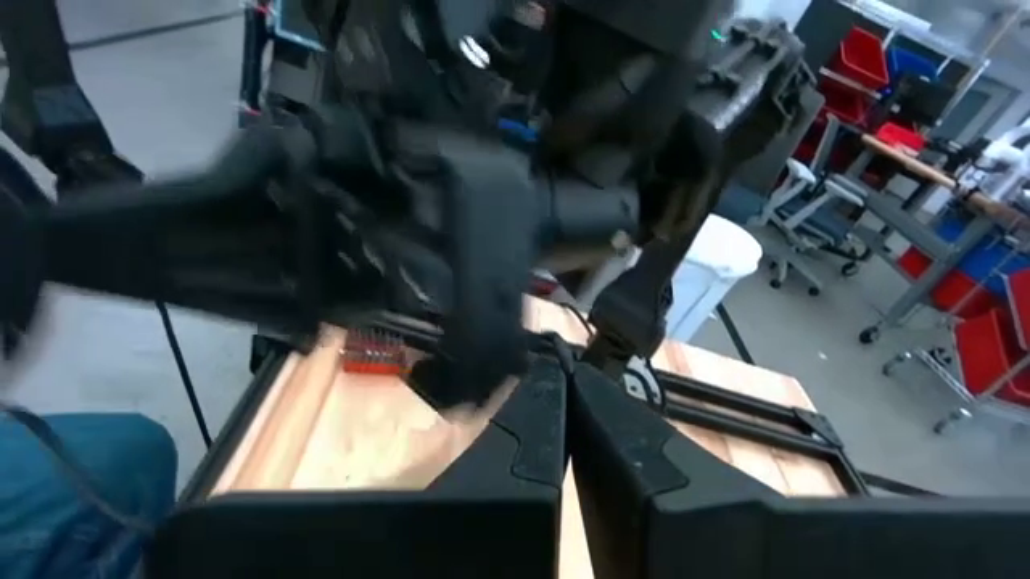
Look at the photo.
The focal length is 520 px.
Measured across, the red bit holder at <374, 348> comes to 0.065 meters.
